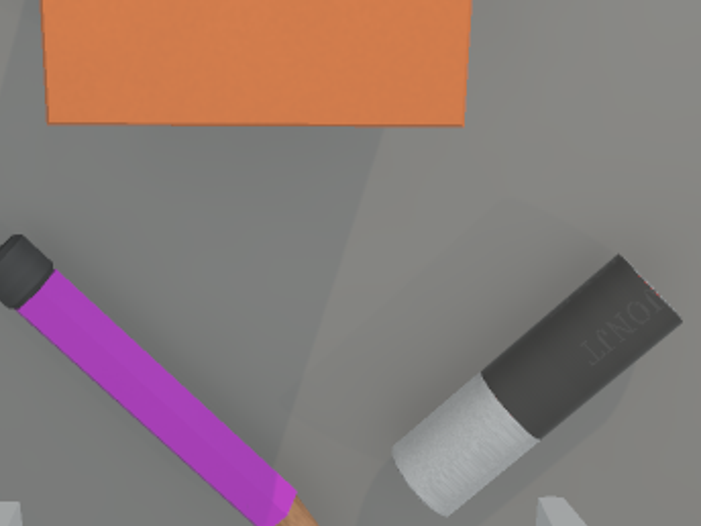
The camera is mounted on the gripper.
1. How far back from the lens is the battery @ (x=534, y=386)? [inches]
~6.4 in.
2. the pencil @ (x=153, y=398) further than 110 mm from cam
Yep.
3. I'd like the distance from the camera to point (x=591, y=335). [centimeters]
~15.9 cm.
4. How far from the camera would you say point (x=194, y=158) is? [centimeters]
~15.7 cm.
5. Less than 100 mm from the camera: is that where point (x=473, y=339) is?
Nope.
